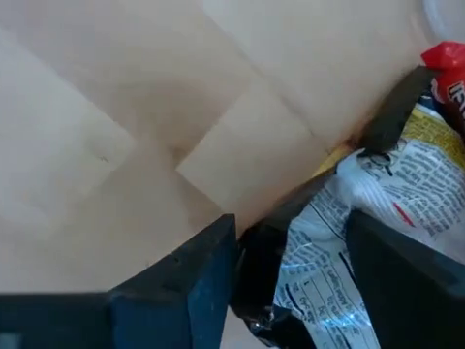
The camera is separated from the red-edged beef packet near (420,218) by 9.7 cm.
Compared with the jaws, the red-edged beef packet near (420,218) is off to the right.
